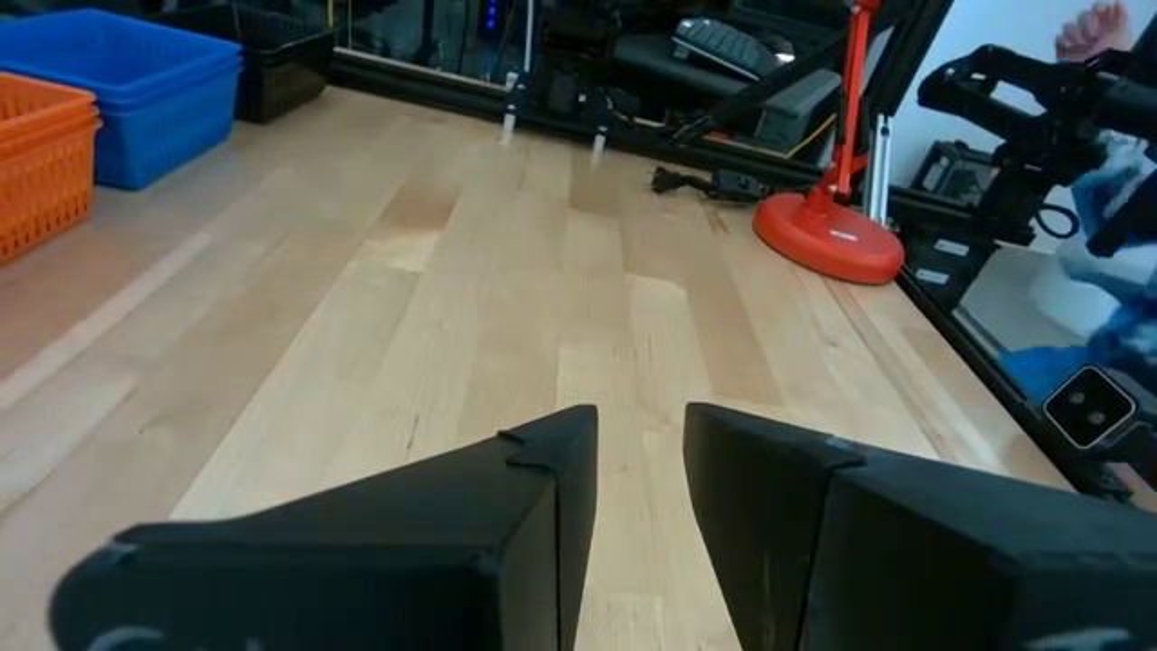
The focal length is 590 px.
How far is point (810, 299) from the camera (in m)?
0.480
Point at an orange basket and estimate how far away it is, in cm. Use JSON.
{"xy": [49, 123], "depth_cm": 30.4}
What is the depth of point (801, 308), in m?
0.462
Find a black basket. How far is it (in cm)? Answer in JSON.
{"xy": [286, 46], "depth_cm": 52.2}
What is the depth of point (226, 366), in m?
0.284
